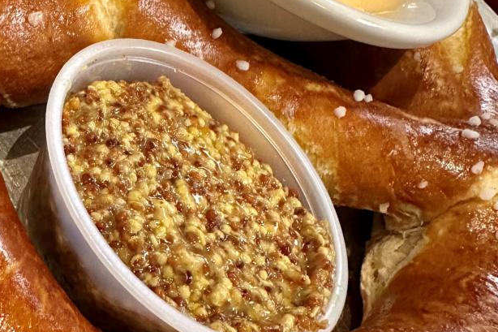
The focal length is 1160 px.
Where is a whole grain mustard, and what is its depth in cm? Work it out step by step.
Position in the image: (196, 210)
Endpoints: (74, 95), (319, 328)
Size in pixels = sqrt((319 - 74)^2 + (328 - 95)^2) = 338 px
Actual size: about 5.9 cm
Distance = focal length * actual size / size in pixels = 1160 * 5.9 / 338 = 20.2 cm
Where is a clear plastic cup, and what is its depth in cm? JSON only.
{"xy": [96, 253], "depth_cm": 19.0}
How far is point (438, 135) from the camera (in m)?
0.239
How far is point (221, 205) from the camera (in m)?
0.204
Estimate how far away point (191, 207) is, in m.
0.200
